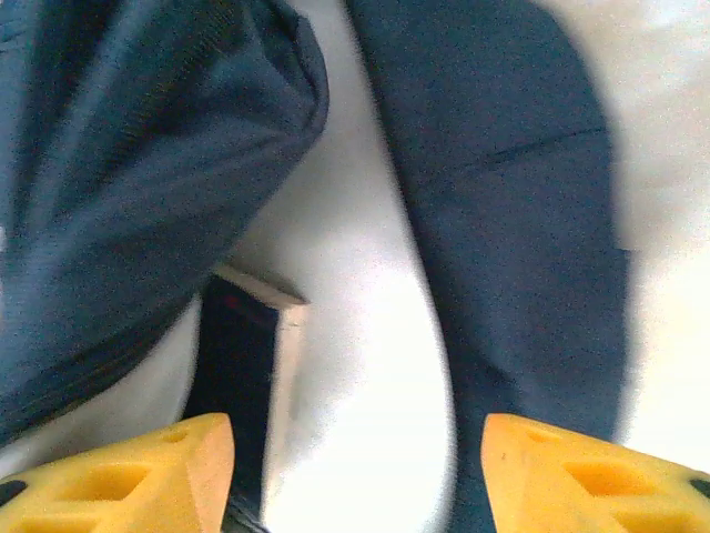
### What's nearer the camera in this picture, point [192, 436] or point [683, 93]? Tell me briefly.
Point [192, 436] is the nearer one.

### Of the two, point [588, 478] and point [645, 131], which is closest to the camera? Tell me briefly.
The closer one is point [588, 478].

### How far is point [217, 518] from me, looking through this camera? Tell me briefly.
It's about 0.085 m away.

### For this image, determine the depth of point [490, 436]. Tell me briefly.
Somewhere near 0.089 m.

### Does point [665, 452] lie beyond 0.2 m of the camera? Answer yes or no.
no

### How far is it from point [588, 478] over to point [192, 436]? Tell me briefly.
It's about 0.068 m.

